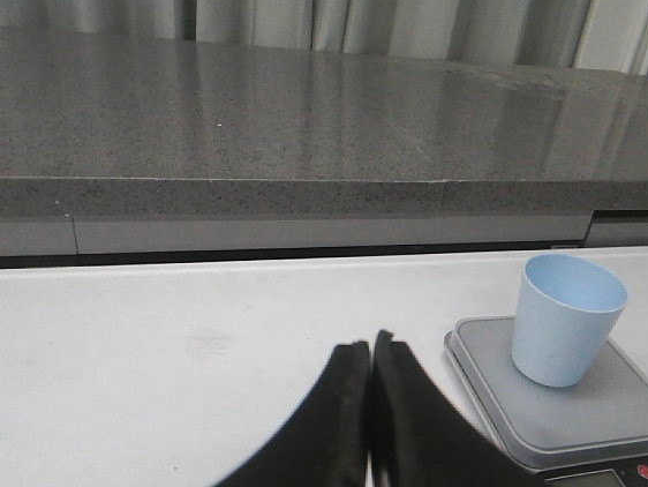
In the picture, is moving to the cup from the centre a move away from or towards the left edge?
=> Away from.
A puck slides from the cup horizontally toward the left border of the image. Will it go over the image's central vertical line?
=> Yes.
